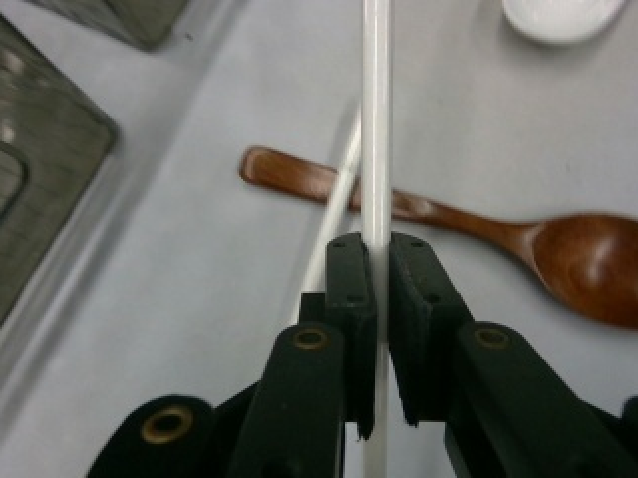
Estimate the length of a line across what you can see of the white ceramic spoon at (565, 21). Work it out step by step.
True span: about 4.2 cm
Opposite edges: (509, 21), (611, 21)
Span in pixels = 611 - 509 = 102 px
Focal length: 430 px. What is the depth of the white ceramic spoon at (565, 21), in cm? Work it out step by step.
Distance = focal length * true span / span in pixels = 430 * 4.2 / 102 = 17.7 cm
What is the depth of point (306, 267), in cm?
17.3
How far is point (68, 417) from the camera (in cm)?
16.4
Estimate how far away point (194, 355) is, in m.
0.167
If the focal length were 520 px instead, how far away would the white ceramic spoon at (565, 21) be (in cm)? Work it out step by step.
Distance = focal length * true span / span in pixels = 520 * 4.2 / 102 = 21.4 cm
